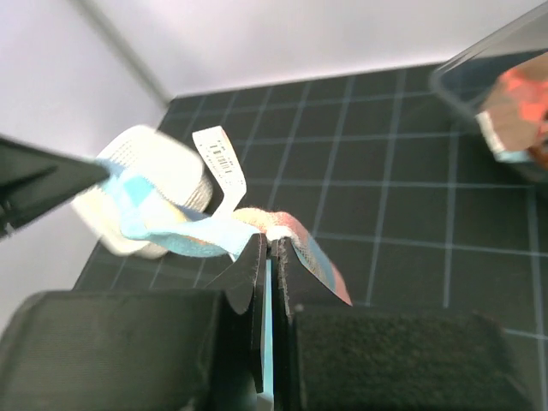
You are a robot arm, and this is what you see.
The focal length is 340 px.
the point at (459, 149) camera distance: 22 inches
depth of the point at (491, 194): 20 inches
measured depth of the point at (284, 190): 26 inches
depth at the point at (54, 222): 30 inches
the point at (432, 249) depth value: 20 inches
